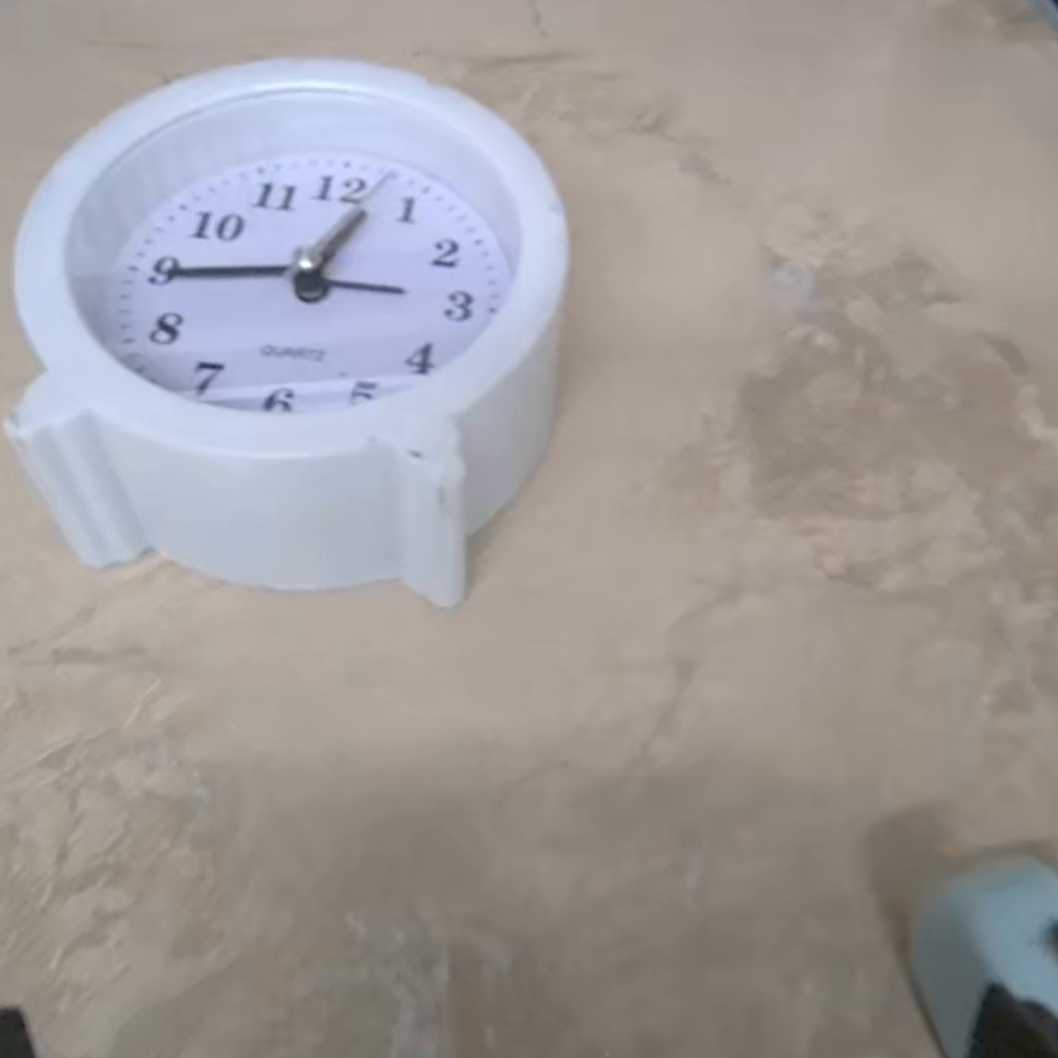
0.2 m: is the white clock wider than that? (Y/N)
N
